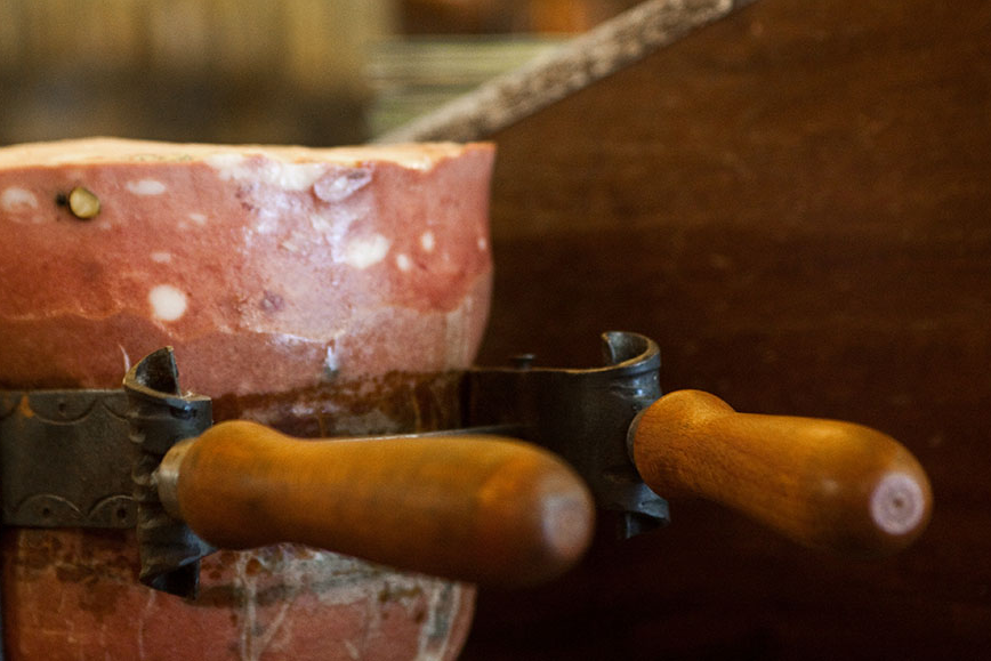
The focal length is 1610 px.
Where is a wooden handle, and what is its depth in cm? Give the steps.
Position in the image: (391, 500)
Edge pixels: (178, 476), (593, 521)
Size in the image = √((593 - 178)² + (521 - 476)²) = 417 px
Actual size ≈ 11.0 cm
Depth = focal length × actual size / size in the image = 1610 × 11.0 / 417 = 42.5 cm
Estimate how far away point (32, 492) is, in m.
0.544
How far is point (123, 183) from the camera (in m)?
0.535
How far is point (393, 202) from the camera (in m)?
0.569
